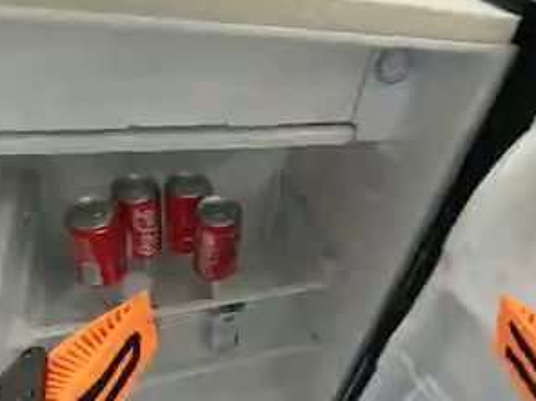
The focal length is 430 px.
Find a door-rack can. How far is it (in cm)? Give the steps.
Pixel: (95, 229)
Endpoints: (88, 196), (105, 283)
Apparent size = √((105 - 88)² + (283 - 196)²) = 89 px
Actual size ≈ 10.5 cm
Distance from the camera = focal length × actual size / apparent size = 430 × 10.5 / 89 = 50.7 cm
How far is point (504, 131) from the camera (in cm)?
34.7
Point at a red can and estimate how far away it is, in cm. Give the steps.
Pixel: (188, 189)
Endpoints: (188, 173), (188, 253)
Apparent size = 253 - 173 = 80 px
Actual size ≈ 10.8 cm
Distance from the camera = focal length × actual size / apparent size = 430 × 10.8 / 80 = 58.0 cm
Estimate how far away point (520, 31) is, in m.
0.314
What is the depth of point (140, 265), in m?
0.597
